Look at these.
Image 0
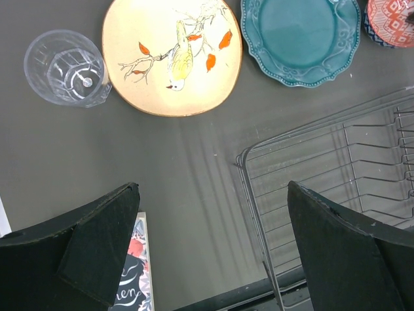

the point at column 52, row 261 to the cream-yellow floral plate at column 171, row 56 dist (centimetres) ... 35.9
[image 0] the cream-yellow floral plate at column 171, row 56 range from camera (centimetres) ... 38.3
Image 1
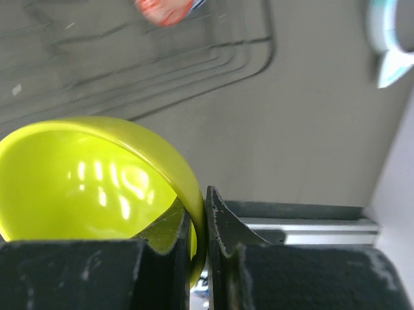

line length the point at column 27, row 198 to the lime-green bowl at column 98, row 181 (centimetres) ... 3.9
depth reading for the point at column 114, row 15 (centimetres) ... 27.3
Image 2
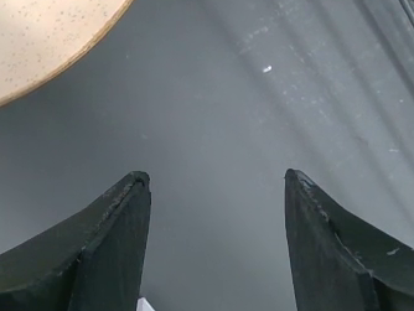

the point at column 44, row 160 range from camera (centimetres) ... 24.1
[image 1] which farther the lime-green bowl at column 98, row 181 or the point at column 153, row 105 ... point at column 153, row 105
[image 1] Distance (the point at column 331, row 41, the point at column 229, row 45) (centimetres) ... 14.8
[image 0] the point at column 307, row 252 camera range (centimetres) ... 11.5
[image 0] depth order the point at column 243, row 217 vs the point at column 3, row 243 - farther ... point at column 243, row 217
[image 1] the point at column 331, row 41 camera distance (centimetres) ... 34.5
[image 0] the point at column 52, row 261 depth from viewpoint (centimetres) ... 7.2
